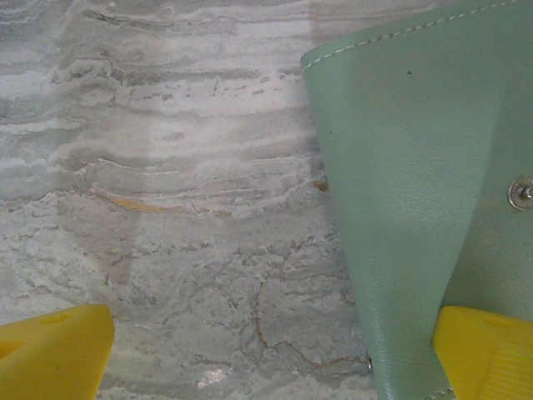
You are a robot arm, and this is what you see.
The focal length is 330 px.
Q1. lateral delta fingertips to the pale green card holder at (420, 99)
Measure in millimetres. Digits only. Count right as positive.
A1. 37

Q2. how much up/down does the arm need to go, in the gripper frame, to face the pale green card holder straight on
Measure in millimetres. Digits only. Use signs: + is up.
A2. 59

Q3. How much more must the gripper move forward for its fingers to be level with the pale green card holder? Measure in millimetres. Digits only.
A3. 17

